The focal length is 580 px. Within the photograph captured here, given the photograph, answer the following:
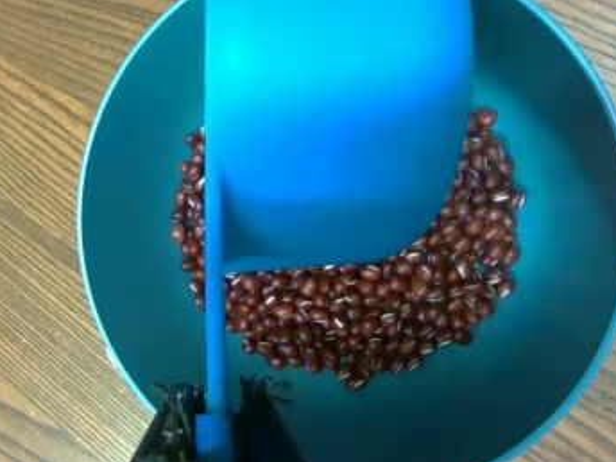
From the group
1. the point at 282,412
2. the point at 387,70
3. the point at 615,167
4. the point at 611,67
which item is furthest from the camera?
the point at 611,67

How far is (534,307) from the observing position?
0.203 metres

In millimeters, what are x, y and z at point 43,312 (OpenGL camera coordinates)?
(-151, -47, -318)

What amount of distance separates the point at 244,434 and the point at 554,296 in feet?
0.475

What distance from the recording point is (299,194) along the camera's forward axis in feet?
0.322

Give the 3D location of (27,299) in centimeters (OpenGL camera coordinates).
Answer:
(-16.2, -4.0, -32.1)

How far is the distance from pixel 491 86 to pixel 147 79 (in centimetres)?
11.9

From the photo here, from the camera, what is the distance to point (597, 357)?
15.6cm

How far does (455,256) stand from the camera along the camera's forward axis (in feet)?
0.712

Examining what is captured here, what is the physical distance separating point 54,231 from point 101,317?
0.145 meters

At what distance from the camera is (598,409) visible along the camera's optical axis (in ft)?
0.835

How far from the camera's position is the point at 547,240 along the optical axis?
0.205 metres

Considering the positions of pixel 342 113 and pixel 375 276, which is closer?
pixel 342 113

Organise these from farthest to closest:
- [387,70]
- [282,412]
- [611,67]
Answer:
1. [611,67]
2. [282,412]
3. [387,70]

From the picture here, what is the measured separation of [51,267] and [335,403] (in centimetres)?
18.7

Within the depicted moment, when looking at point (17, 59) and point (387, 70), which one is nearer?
point (387, 70)

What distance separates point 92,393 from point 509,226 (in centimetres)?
23.1

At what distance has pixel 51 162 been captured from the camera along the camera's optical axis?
12.37 inches

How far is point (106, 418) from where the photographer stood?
12.21 inches

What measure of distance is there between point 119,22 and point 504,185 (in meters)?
0.216

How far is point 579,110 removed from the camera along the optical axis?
0.546 feet

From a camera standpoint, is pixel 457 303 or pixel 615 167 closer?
pixel 615 167

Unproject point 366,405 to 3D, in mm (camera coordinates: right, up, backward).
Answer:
(20, -64, -220)
